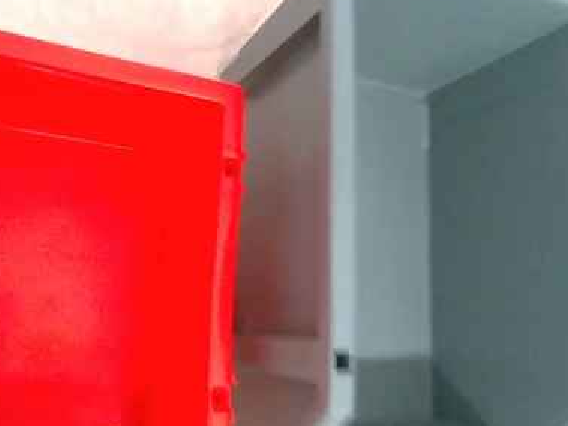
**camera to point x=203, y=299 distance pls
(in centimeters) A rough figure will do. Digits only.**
23

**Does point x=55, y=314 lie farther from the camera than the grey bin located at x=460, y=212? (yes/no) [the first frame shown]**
No

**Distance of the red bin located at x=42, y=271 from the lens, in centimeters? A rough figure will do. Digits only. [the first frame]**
26

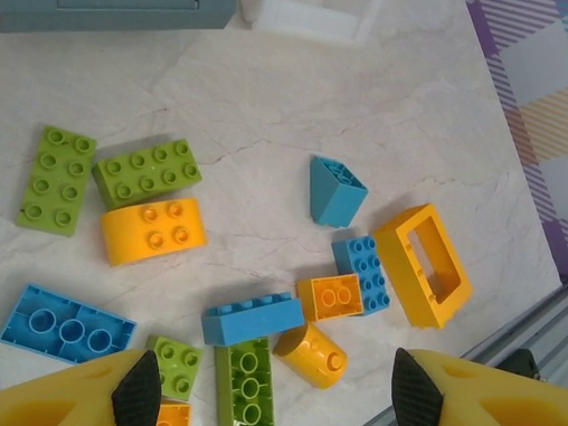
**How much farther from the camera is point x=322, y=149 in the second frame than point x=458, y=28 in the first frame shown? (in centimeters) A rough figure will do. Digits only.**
9

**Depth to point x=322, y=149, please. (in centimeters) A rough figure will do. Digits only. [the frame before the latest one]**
22

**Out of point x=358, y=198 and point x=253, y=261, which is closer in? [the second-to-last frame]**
point x=253, y=261

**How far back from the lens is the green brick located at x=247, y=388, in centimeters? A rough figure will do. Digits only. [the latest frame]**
30

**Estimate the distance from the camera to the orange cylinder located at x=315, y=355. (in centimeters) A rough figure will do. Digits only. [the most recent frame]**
31

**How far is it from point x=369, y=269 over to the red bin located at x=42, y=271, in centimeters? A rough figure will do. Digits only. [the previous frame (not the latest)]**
18

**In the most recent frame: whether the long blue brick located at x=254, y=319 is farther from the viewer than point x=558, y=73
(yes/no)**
No

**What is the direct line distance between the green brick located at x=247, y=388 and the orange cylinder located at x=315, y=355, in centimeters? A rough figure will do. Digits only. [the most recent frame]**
5

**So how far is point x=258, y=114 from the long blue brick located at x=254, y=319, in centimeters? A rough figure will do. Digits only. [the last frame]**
17

